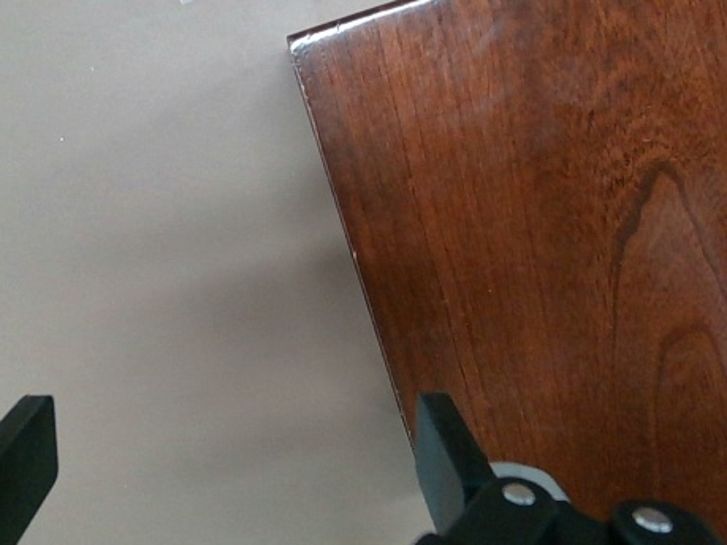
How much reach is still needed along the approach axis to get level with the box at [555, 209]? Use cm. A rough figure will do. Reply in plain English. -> 14 centimetres.
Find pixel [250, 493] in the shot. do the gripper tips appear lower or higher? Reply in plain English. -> In the shot, the gripper tips appear higher than pixel [250, 493].
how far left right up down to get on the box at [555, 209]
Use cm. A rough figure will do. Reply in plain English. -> 15 centimetres right and 4 centimetres up in the gripper's own frame.
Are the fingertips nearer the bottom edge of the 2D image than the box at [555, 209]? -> Yes.
